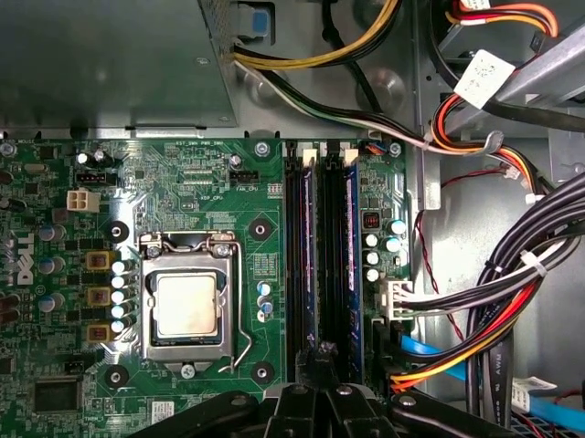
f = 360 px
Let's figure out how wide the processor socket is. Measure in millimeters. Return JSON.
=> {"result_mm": 30}
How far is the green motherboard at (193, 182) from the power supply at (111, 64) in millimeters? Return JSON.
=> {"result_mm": 74}
